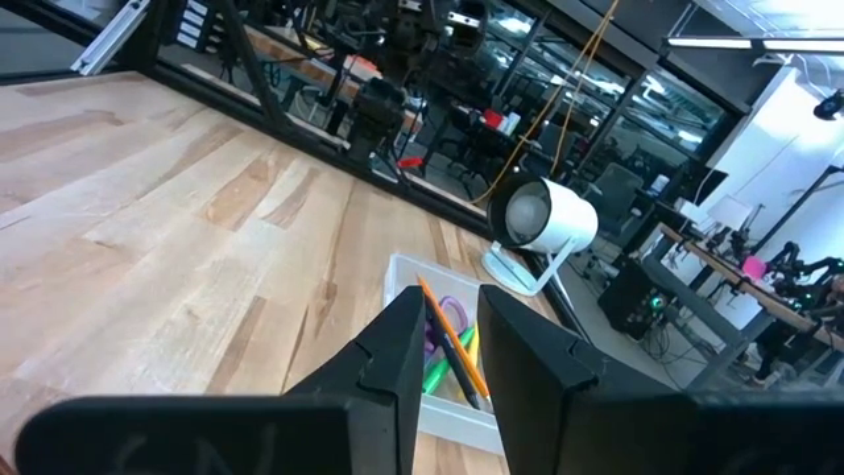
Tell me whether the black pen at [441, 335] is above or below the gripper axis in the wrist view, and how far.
down 17.5 cm
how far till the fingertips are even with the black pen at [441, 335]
roughly 25.0 cm
